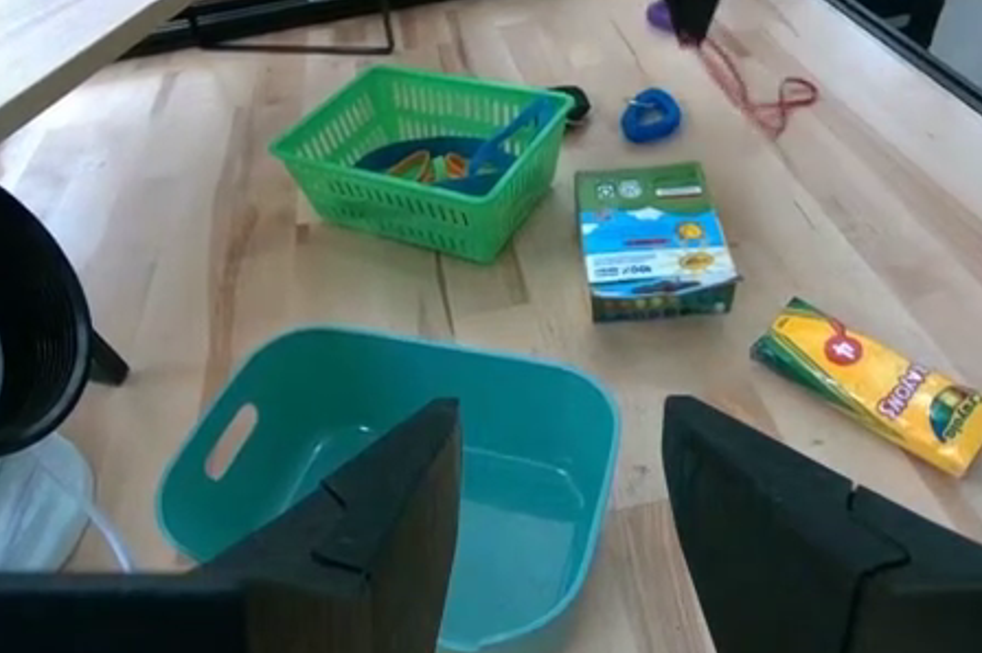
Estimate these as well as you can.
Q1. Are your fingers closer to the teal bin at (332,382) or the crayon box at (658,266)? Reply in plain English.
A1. For the teal bin at (332,382) versus the crayon box, the item nearer the tool tip is the teal bin.

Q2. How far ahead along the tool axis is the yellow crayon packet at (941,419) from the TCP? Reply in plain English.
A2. In the gripper's forward direction, the gap from the tips to the yellow crayon packet at (941,419) measures 15.0 cm.

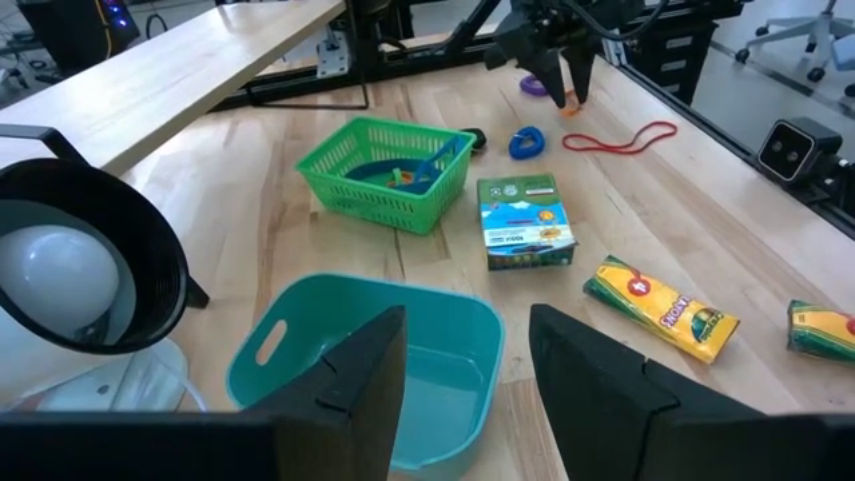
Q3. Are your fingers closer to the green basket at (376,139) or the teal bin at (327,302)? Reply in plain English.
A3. For the green basket versus the teal bin at (327,302), the item nearer the tool tip is the teal bin.

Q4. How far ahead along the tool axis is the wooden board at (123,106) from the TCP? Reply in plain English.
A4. In the gripper's forward direction, the gap from the tips to the wooden board at (123,106) measures 27.9 cm.

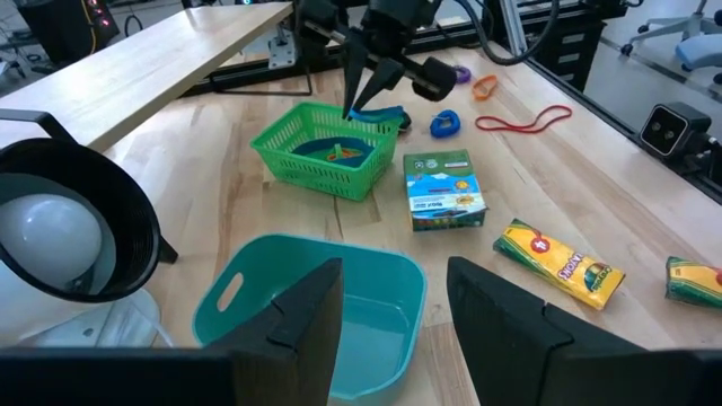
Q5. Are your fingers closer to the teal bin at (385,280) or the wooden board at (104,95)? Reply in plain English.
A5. For the teal bin at (385,280) versus the wooden board at (104,95), the item nearer the tool tip is the teal bin.

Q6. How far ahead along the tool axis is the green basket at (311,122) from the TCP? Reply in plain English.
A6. In the gripper's forward direction, the gap from the tips to the green basket measures 40.7 cm.

